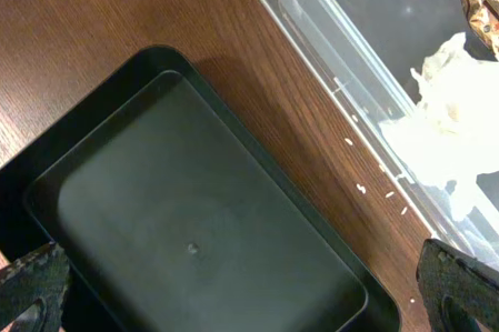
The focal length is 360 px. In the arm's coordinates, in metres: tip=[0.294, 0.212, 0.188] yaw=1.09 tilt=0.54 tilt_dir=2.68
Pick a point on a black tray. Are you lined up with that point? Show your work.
Black tray: pixel (146, 183)
Where the gripper would land: (246, 194)
Error right in the image ≈ -0.082 m
Error up in the image ≈ 0.008 m
Image right, in the arm's axes = (cos(yaw), sin(yaw)) = (cos(1.09), sin(1.09)) = (0.462, 0.887)
Image up, in the arm's axes = (-sin(yaw), cos(yaw)) = (-0.887, 0.462)
Move = error right · image right + error up · image up = -0.082 · (0.462, 0.887) + 0.008 · (-0.887, 0.462) = (-0.045, -0.069) m
Goal = tip + move = (0.294, 0.212) + (-0.045, -0.069) = (0.249, 0.143) m
Length of the move = √((-0.045)² + (-0.069)²) = 0.082 m
Lined up (within 0.02 m)? 0.082 ≥ 0.02, so no
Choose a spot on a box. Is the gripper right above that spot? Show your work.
Box: pixel (365, 10)
Where the gripper would land: (246, 194)
Error right in the image ≈ 0.098 m
Error up in the image ≈ 0.155 m
Image right, in the arm's axes = (cos(yaw), sin(yaw)) = (cos(1.09), sin(1.09)) = (0.462, 0.887)
Image up, in the arm's axes = (-sin(yaw), cos(yaw)) = (-0.887, 0.462)
Move = error right · image right + error up · image up = 0.098 · (0.462, 0.887) + 0.155 · (-0.887, 0.462) = (-0.092, 0.159) m
Goal = tip + move = (0.294, 0.212) + (-0.092, 0.159) = (0.202, 0.371) m
Length of the move = √((-0.092)² + 0.159²) = 0.184 m
Lined up (within 0.02 m)? 0.184 ≥ 0.02, so no
